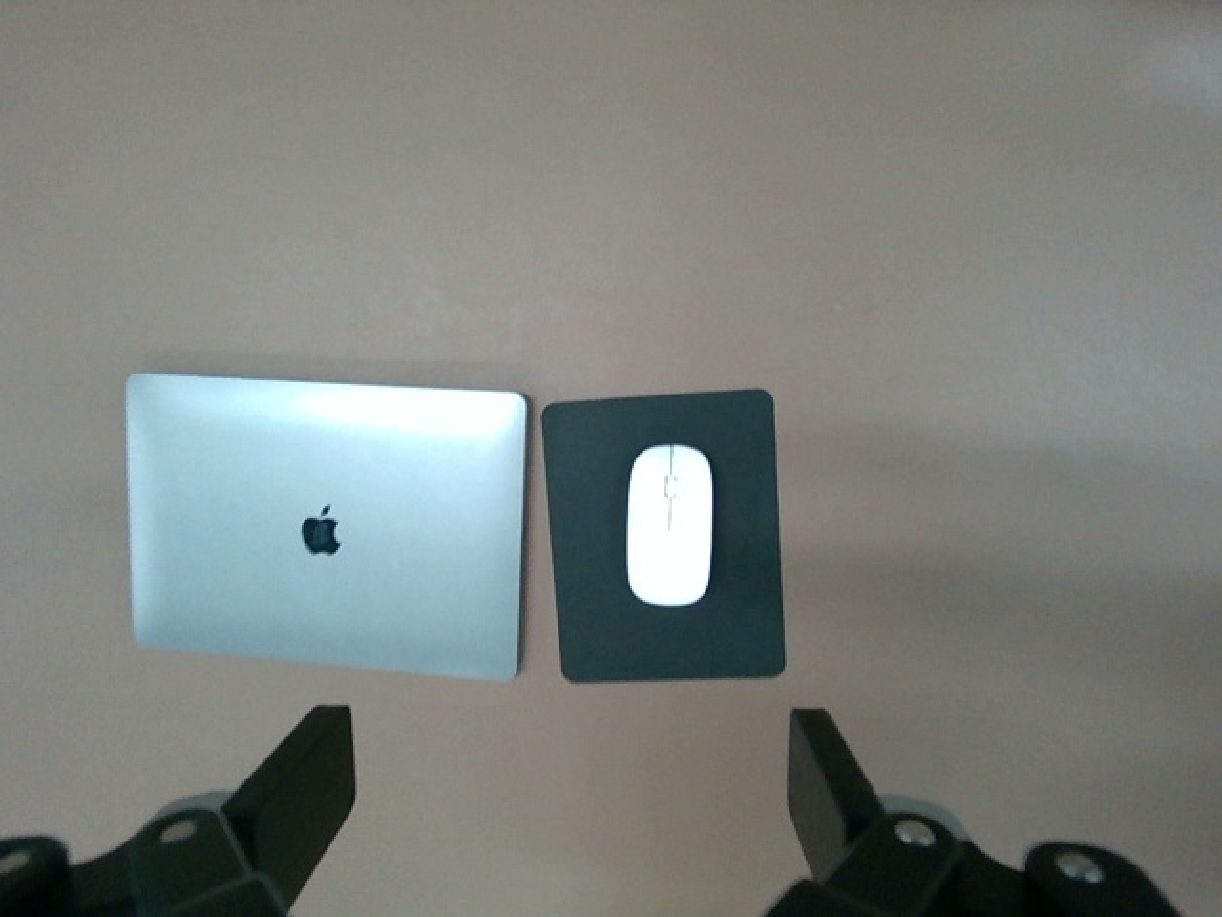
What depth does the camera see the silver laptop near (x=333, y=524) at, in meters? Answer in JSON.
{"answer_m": 0.547}
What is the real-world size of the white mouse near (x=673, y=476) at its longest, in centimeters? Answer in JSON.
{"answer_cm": 11.4}
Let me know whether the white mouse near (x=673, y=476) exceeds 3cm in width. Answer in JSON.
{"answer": true}
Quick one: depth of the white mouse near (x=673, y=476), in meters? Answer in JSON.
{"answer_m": 0.512}
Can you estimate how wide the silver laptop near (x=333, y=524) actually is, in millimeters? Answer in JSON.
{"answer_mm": 211}
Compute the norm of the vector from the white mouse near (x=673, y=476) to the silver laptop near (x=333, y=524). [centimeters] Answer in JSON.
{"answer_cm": 25.4}
